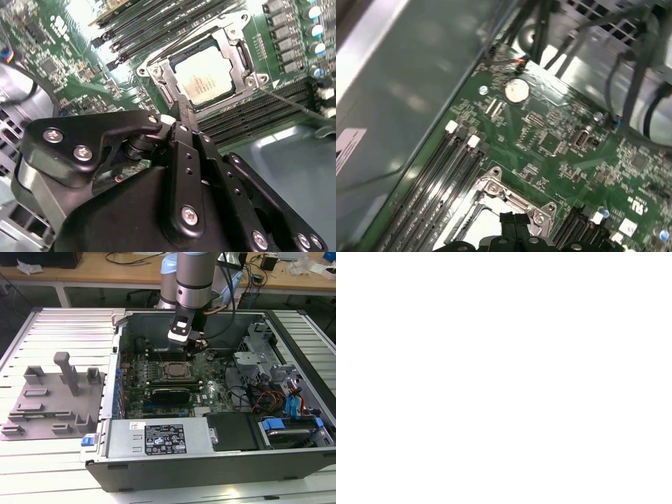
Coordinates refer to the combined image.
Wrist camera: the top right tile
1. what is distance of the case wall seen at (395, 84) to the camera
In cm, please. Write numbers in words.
ten centimetres
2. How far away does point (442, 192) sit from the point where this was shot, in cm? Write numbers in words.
twenty centimetres
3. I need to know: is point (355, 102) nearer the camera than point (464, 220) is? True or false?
true
